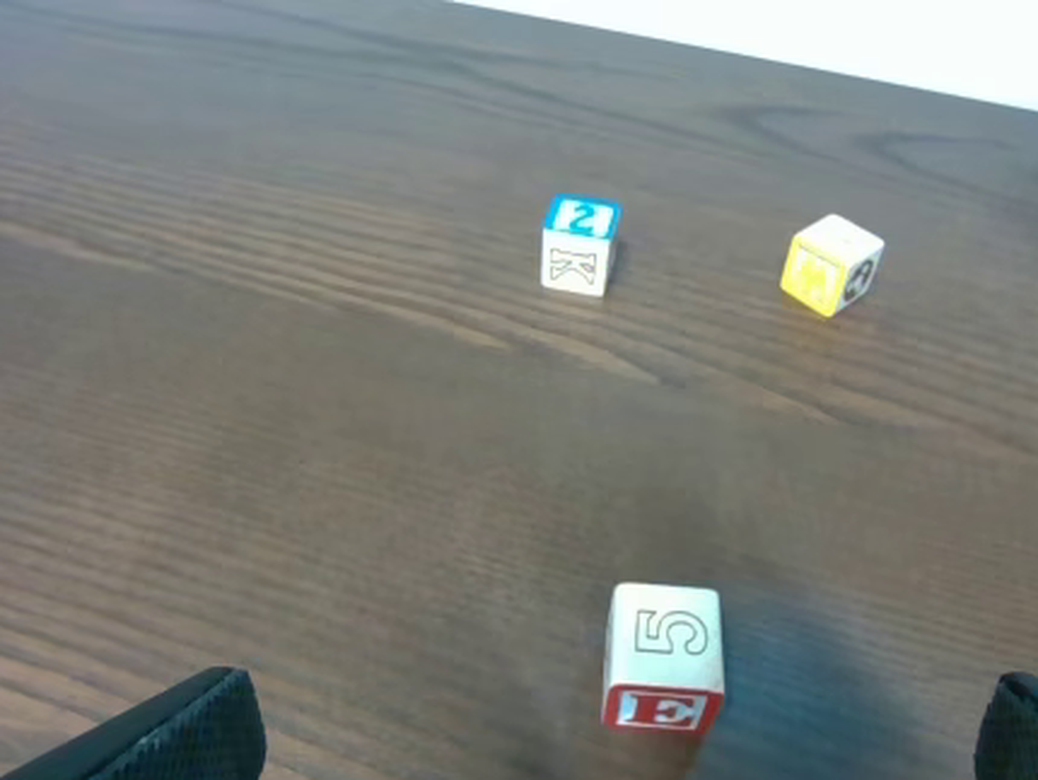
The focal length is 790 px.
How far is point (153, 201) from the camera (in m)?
0.369
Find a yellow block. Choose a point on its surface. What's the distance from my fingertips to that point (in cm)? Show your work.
Where the fingertips would meet: at (605, 713), depth: about 9.5 cm
Yellow block: at (814, 276), depth: about 35.0 cm
Ahead = object depth - fingertip depth = 35.0 - 9.5 = 25.5 cm
Right of the fingertips: about 9.1 cm
Down from the fingertips: about -10.5 cm
Straight-line distance = sqrt(ahead^2 + right^2 + down^2) = sqrt(25.5^2 + 9.1^2 + (-10.5)^2) = 29.0 cm
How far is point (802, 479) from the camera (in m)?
0.291
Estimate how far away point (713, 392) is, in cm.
31.7
